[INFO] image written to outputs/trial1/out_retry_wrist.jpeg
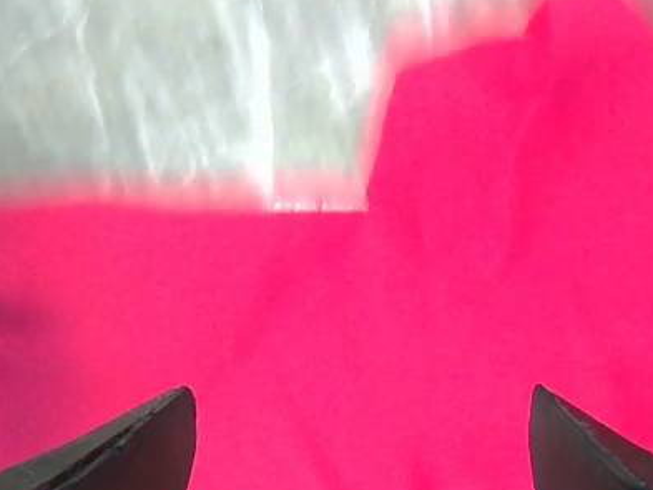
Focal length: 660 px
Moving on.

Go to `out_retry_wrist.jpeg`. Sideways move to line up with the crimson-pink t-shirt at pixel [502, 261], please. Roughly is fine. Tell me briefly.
6 cm to the right.

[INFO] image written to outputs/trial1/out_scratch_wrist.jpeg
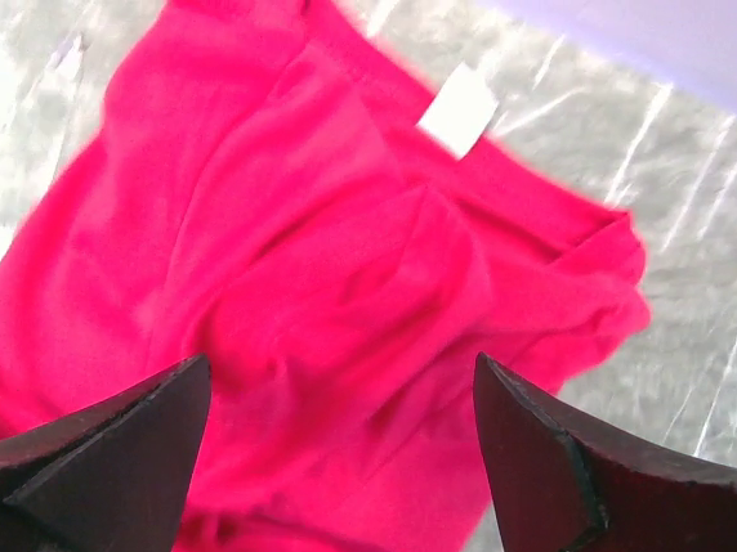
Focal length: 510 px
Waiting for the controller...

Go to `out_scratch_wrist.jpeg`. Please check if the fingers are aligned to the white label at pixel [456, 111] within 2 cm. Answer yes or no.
no

